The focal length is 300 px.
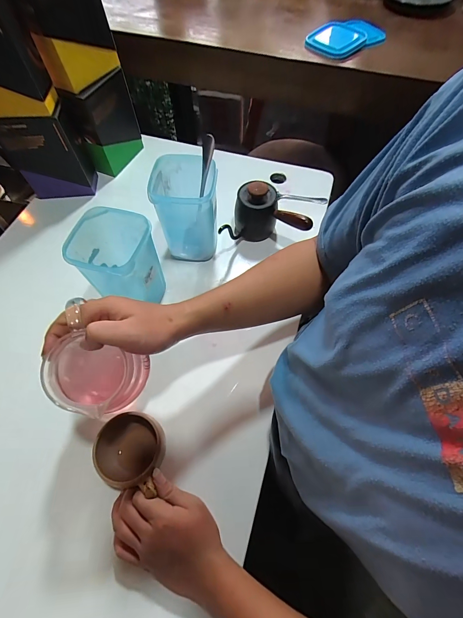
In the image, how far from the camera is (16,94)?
44.3 centimetres

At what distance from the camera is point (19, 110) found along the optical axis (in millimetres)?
464

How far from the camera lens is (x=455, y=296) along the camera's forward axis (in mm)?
165

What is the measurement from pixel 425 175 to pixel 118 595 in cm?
51.1

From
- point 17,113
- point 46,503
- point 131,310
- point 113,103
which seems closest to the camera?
point 131,310

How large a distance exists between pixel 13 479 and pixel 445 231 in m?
0.562

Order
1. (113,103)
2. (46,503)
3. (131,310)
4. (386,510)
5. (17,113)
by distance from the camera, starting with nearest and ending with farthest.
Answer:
(386,510) < (131,310) < (46,503) < (17,113) < (113,103)

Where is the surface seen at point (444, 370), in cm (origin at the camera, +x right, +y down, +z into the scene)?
(11.6, 3.4, 16.1)

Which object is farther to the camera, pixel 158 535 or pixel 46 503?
pixel 46 503

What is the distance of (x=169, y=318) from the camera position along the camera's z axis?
0.315m

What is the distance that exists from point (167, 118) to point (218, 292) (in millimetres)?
1124

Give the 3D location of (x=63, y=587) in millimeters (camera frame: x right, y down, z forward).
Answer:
(-193, 319, 339)

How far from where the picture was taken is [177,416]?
1.383 ft

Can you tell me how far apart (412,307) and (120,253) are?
418 mm

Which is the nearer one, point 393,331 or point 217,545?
point 393,331

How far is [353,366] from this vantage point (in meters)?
0.226

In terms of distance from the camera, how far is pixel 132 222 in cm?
41.9

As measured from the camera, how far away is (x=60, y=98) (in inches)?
20.20

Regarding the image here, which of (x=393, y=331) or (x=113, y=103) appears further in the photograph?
(x=113, y=103)

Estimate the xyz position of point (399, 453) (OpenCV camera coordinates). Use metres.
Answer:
(0.103, 0.089, 0.182)

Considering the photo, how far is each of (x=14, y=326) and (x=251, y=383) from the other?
0.456 m

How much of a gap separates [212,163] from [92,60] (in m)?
0.289

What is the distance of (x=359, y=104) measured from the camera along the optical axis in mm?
584
